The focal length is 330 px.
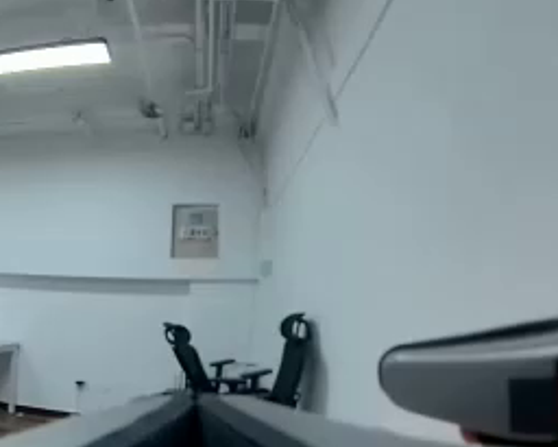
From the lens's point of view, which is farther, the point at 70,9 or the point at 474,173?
the point at 70,9

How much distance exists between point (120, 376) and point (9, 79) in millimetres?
3076

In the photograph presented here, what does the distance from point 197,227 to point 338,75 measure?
2.011 meters

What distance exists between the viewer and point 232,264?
3057mm

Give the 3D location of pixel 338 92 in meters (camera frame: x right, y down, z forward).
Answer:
(0.295, -0.607, 1.539)

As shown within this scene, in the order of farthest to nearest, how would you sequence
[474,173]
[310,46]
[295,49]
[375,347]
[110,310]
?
[110,310] > [295,49] > [310,46] > [375,347] > [474,173]

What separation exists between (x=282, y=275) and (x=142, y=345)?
1480 millimetres

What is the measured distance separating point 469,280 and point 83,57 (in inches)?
92.21

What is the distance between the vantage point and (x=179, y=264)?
294.6cm

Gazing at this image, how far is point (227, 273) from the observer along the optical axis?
3029 millimetres

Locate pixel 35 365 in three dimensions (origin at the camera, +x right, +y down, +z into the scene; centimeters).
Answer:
(-227.9, 140.9, 244.4)

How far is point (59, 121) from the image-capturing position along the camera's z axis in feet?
9.056

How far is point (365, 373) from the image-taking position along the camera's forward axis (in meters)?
1.243

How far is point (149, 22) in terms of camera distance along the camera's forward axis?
2.087 metres

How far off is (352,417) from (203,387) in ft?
3.745

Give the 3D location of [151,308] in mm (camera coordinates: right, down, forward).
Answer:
(-1165, 808, 2857)

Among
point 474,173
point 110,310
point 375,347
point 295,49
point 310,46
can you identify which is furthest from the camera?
point 110,310

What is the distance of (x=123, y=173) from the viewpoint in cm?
301.8

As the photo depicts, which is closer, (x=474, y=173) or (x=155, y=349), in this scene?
(x=474, y=173)

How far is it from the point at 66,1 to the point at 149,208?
1.952 m

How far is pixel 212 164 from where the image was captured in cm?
325.8

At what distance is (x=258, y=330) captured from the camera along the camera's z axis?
291.2cm

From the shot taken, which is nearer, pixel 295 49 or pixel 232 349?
pixel 295 49
